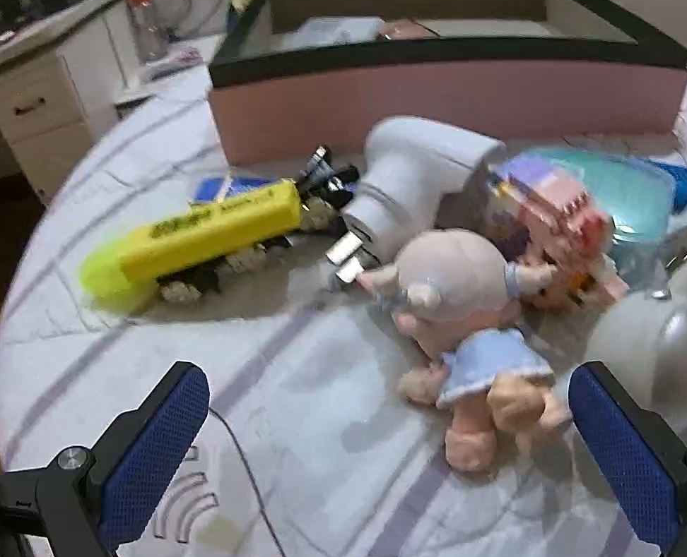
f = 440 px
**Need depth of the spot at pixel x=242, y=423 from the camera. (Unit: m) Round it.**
0.13 m

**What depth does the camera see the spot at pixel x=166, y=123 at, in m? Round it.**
0.27 m

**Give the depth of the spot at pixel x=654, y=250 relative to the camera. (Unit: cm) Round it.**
13 cm

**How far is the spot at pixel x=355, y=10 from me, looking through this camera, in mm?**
352 mm

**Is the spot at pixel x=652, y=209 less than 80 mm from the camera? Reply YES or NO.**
NO

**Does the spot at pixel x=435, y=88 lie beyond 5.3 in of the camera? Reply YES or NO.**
YES

